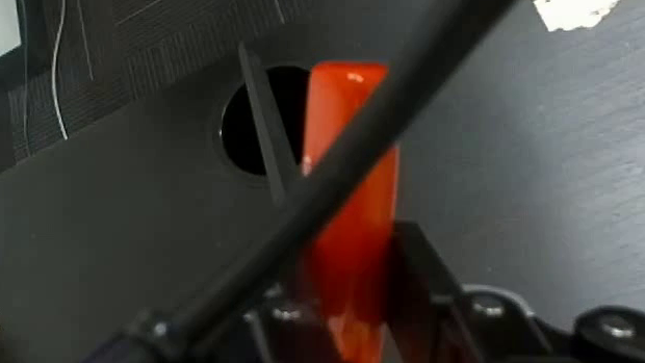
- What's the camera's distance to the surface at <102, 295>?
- Approximately 0.464 meters
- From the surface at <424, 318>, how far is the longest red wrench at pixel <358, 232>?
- Approximately 0.026 meters
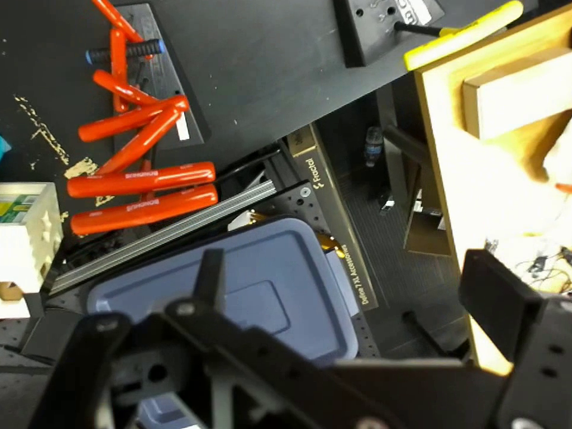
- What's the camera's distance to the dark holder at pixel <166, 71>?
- Approximately 0.589 meters
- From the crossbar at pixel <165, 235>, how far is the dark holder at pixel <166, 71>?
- Approximately 0.240 meters
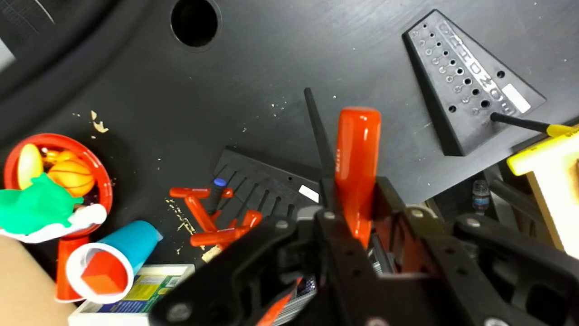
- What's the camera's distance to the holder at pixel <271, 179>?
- Approximately 0.541 meters
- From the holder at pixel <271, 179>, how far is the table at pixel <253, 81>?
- Approximately 0.157 meters
